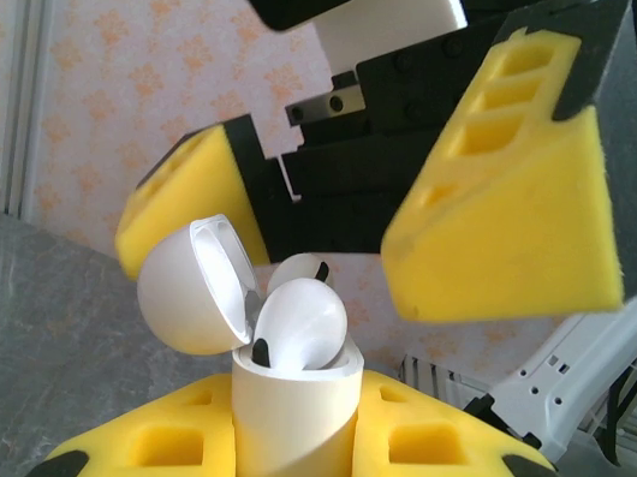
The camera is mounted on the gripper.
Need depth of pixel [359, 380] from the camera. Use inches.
Approx. 2.9 in.
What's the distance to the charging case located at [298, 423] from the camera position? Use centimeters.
Approx. 6.7 cm.
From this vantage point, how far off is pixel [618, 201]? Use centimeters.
Approx. 7.7 cm.
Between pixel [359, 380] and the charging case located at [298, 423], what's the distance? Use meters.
Approx. 0.012 m.
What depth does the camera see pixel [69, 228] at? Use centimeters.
Approx. 81.1 cm.
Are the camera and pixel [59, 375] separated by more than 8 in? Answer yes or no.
Yes.
